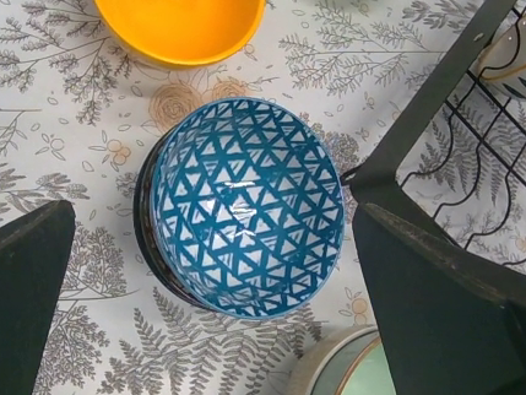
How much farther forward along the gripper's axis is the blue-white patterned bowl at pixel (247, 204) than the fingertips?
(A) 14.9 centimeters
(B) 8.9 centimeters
(B) 8.9 centimeters

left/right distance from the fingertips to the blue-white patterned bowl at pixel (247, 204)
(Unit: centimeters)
2.0 centimeters right.

